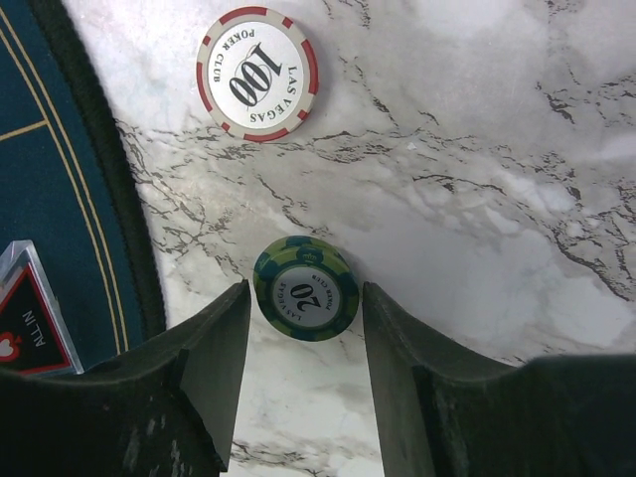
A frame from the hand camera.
### What's the left-right separation from the fingertips to the green-rimmed chip at column 308, row 293 (centimeters)?
right 0.1

